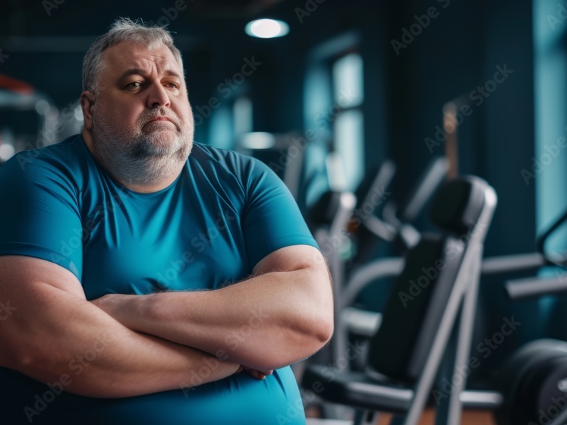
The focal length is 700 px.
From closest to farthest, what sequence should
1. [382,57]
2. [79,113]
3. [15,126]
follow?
[79,113] → [382,57] → [15,126]

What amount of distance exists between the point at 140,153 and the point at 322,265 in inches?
15.3

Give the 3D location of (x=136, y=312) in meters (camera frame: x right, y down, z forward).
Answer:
(-0.23, 0.16, 1.09)

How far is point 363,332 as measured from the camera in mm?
3451

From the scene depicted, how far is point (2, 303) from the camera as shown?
105 cm

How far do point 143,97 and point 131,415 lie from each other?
56cm

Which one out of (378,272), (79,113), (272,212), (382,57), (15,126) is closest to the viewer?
(272,212)

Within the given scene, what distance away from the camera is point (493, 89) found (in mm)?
4228

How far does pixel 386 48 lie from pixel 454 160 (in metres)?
1.17

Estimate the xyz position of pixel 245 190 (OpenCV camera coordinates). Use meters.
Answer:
(-0.07, -0.04, 1.32)

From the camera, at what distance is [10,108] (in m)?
9.47

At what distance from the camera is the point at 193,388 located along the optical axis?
3.79 feet

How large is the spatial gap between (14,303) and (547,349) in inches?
70.7

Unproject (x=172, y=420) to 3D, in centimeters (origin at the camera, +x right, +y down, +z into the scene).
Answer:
(-18, 34, 114)

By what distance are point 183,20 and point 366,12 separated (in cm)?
316

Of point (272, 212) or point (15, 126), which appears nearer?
point (272, 212)

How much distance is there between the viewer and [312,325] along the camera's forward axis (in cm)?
119

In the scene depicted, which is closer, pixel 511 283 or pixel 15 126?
pixel 511 283

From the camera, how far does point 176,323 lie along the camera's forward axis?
3.59 feet

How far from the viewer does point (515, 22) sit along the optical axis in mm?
4098

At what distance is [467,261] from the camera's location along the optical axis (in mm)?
2145

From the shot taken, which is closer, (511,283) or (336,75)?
(511,283)

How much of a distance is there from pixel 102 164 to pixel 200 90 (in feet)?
25.9
